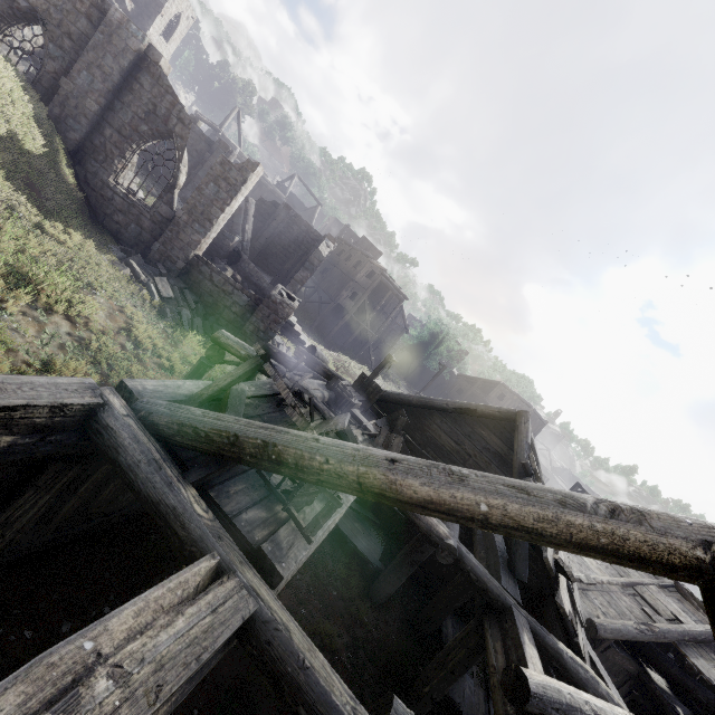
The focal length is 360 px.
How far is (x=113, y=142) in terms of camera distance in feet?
45.1

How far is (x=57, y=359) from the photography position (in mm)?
7848

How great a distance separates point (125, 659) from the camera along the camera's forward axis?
84.1 inches

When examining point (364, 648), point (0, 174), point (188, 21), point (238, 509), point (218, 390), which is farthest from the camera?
point (188, 21)

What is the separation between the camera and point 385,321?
40594 millimetres

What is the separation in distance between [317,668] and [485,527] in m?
1.84

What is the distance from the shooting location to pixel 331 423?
671 centimetres

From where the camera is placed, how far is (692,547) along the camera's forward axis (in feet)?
7.69

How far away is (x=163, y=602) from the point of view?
256cm

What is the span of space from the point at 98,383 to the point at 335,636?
7.79 metres

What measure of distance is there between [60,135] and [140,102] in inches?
123

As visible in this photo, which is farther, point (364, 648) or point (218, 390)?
point (364, 648)

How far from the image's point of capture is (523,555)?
850 cm

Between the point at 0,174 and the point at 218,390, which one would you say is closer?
the point at 218,390

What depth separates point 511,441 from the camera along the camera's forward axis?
37.3ft

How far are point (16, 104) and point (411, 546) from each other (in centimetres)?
1674

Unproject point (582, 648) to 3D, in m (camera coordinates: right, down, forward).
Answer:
(4.65, 6.01, 7.38)

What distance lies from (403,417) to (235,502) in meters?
7.96

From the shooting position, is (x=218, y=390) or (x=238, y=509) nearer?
(x=238, y=509)

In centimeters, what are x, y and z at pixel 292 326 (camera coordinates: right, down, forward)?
(-470, -221, 2572)

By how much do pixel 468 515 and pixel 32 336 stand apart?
968cm

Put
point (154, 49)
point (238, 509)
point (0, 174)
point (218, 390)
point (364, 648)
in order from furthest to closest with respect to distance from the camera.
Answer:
point (154, 49) → point (0, 174) → point (364, 648) → point (218, 390) → point (238, 509)

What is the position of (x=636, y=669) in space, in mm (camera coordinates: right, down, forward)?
(9837, 11020, 12617)
